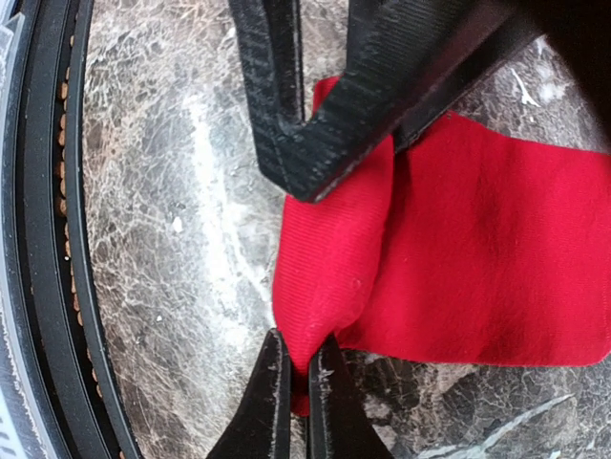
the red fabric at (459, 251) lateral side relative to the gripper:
right
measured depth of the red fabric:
9.3 cm
